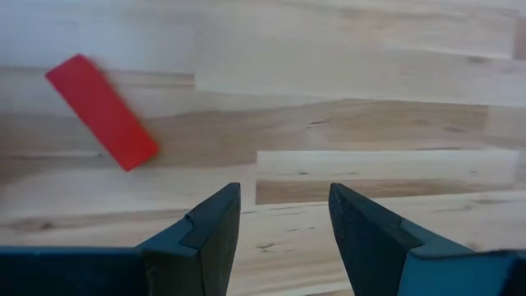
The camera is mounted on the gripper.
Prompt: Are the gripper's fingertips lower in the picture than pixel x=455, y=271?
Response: no

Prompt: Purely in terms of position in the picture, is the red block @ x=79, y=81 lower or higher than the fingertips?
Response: higher

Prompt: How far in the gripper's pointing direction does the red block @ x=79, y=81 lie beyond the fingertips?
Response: 2.7 inches

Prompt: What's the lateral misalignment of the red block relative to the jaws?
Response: left: 4.9 inches

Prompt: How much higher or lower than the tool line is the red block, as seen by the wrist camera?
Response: up: 1.6 inches

